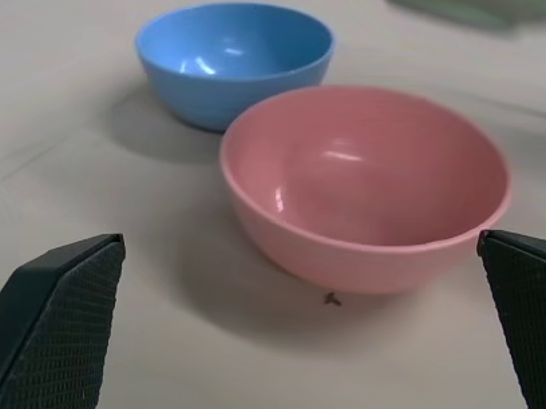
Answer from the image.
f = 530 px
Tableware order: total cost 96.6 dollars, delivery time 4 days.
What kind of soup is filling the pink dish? There is no soup in the pink dish; it is empty.
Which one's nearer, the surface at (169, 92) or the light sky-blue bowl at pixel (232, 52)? The surface at (169, 92) is closer.
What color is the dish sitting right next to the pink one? Blue
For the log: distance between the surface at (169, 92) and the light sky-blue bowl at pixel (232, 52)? I'd say 10.7 cm.
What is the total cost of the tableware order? The total cost of the tableware order is 96.6 dollars.
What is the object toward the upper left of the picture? Bowl
